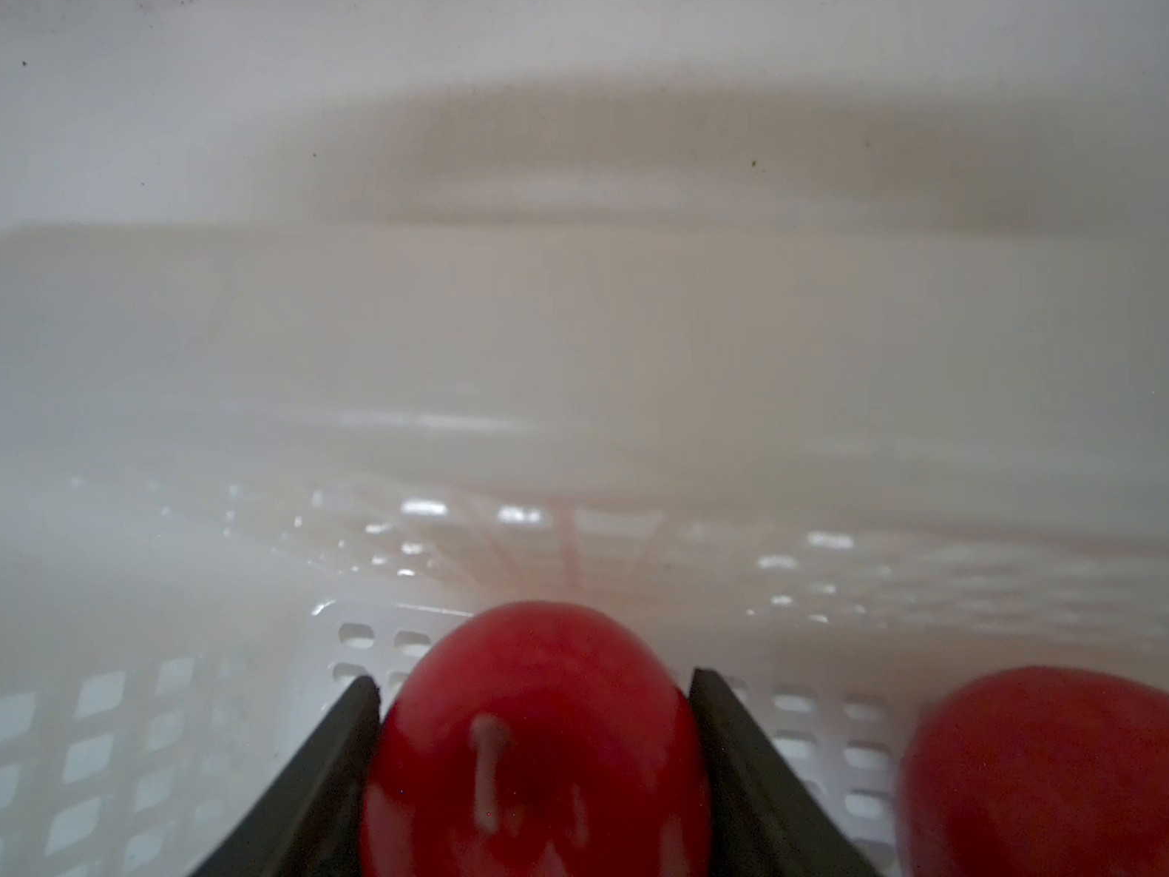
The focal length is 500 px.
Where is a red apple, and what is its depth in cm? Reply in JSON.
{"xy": [597, 792], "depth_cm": 7.0}
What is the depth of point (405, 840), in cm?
7.0
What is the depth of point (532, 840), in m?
0.07
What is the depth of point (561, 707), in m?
0.07
